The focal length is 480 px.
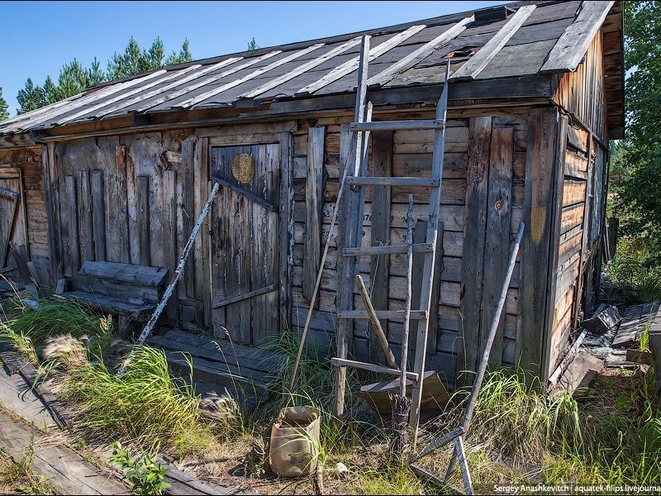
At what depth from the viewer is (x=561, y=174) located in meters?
3.85

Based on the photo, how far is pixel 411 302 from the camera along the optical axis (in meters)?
4.43

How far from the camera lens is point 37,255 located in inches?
330

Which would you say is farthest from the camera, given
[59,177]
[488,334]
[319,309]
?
[59,177]

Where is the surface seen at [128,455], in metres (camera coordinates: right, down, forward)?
(-1.45, 1.49, 3.49)

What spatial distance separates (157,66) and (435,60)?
15779 mm

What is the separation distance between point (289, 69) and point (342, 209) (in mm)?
2588

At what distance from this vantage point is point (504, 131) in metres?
3.89

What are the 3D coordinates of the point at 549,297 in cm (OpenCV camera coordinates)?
(177, 40, 387)

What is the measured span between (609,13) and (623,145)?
21.8 ft

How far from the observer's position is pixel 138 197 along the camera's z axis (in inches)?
255

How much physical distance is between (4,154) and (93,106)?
253 cm

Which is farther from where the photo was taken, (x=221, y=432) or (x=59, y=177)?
(x=59, y=177)

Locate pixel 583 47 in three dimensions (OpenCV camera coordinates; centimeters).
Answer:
(206, -163, 387)

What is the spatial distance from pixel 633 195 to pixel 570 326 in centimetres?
396

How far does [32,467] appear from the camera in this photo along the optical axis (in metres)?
3.41

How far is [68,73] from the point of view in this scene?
52.4 feet

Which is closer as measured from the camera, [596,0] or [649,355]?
[649,355]

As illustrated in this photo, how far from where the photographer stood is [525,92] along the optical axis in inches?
137

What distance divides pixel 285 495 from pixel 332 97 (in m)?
3.25

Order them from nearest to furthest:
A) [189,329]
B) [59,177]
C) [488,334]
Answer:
[488,334]
[189,329]
[59,177]

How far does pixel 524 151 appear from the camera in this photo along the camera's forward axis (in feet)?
12.7

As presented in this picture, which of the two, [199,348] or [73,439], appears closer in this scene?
[73,439]
